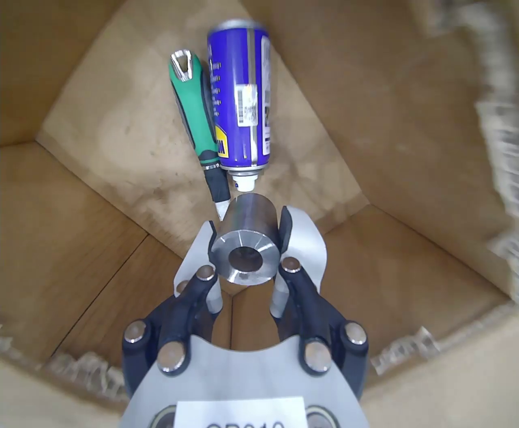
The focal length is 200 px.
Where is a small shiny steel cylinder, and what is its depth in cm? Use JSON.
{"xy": [247, 248], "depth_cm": 10.4}
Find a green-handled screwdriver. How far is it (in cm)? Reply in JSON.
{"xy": [194, 118], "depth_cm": 15.9}
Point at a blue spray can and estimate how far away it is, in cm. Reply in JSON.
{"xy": [242, 110], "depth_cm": 14.2}
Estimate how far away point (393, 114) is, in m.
0.095
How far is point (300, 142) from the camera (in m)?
0.196
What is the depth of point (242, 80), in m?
0.133
